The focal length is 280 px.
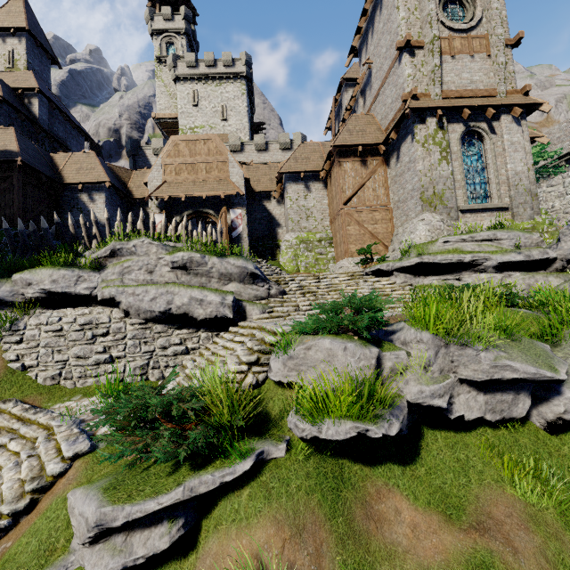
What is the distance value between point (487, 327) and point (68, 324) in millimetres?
12366

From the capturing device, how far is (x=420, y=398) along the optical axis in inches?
197

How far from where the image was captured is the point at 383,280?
13.4m

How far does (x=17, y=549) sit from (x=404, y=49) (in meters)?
21.6

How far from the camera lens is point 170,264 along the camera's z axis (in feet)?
35.8

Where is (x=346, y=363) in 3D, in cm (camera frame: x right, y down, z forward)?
(104, 133, 481)

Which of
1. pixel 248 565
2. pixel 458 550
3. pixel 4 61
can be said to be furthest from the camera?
pixel 4 61

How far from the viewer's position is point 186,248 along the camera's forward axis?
1171 cm

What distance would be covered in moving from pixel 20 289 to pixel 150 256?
14.7 feet

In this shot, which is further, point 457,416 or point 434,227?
point 434,227

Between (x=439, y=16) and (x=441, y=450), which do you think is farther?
(x=439, y=16)

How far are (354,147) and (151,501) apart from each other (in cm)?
1821

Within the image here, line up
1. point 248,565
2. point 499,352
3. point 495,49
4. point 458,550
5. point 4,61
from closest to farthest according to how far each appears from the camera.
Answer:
point 248,565 → point 458,550 → point 499,352 → point 495,49 → point 4,61

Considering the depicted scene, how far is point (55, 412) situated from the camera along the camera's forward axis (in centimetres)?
847

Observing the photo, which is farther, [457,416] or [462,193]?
[462,193]

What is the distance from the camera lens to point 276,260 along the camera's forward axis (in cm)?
1967

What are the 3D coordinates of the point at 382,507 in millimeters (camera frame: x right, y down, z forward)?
(1583, 3606, 4625)

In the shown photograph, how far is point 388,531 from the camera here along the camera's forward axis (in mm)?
4367

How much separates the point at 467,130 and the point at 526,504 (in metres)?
15.7

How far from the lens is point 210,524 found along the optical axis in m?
4.27

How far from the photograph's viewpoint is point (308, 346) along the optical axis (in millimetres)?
5457

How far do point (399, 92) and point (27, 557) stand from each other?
67.5 feet

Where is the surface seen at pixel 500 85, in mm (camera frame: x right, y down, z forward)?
(10840, -9991, 14305)
